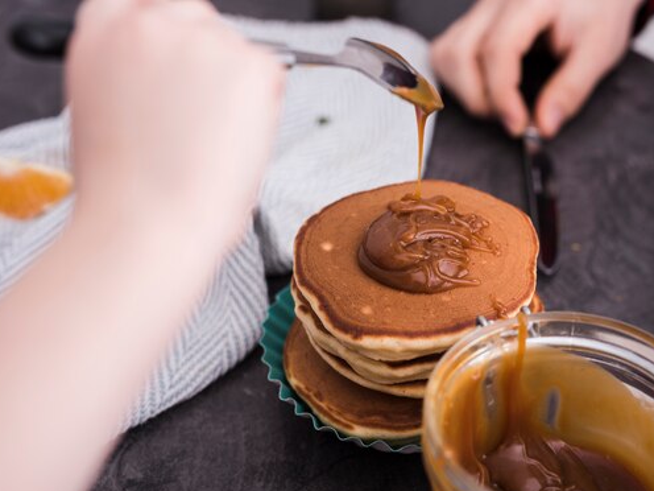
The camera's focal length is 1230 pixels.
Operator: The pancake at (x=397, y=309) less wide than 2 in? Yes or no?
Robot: No
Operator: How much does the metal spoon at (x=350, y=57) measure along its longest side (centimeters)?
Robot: 18.3 cm
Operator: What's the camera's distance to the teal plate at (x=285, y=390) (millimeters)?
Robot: 522 mm
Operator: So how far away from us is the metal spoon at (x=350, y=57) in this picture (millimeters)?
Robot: 519 mm
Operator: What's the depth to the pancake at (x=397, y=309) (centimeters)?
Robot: 48.1 cm
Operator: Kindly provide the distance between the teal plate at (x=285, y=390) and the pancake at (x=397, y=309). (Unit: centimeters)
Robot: 7.2 cm
